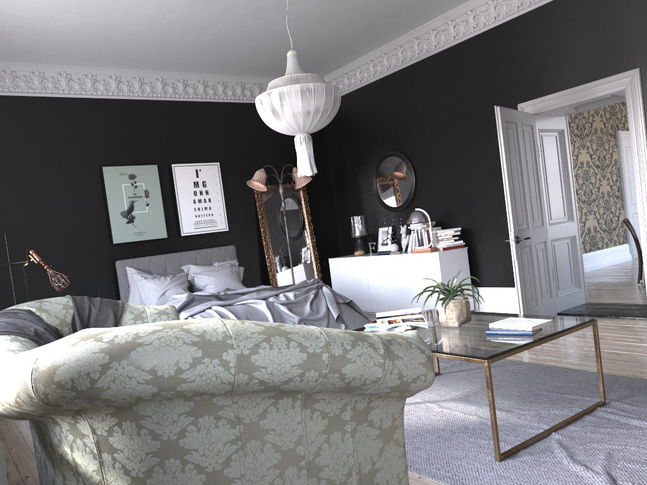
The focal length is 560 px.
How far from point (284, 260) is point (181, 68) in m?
3.26

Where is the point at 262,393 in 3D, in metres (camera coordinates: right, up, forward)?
(-0.19, -0.43, 1.72)

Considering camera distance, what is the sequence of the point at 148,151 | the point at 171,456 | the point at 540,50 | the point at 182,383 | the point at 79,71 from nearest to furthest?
1. the point at 182,383
2. the point at 171,456
3. the point at 540,50
4. the point at 79,71
5. the point at 148,151

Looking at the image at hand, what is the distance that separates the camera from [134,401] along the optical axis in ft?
5.06

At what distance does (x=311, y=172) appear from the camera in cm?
507

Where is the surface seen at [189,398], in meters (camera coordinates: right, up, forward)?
(-0.39, -0.42, 1.65)

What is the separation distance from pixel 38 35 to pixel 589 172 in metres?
9.11

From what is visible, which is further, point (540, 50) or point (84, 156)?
point (84, 156)

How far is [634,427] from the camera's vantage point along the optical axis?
10.4 feet

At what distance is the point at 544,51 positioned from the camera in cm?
630

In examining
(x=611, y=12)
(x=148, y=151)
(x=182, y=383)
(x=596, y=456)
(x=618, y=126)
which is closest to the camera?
(x=182, y=383)

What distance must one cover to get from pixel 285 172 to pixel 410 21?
10.3 feet

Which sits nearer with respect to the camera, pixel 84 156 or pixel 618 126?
pixel 84 156

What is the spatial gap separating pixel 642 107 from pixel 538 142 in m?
1.23

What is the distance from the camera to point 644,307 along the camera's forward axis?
246 inches

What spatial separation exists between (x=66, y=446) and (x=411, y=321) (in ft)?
7.80

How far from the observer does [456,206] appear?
25.0 feet

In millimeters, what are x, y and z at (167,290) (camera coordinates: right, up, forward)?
(-2037, -475, 7296)

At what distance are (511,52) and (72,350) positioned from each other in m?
6.45

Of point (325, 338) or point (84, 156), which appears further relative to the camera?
point (84, 156)

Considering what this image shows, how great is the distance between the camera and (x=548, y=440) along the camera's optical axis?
315 centimetres

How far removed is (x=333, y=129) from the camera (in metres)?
9.60

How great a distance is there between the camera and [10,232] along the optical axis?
6960mm
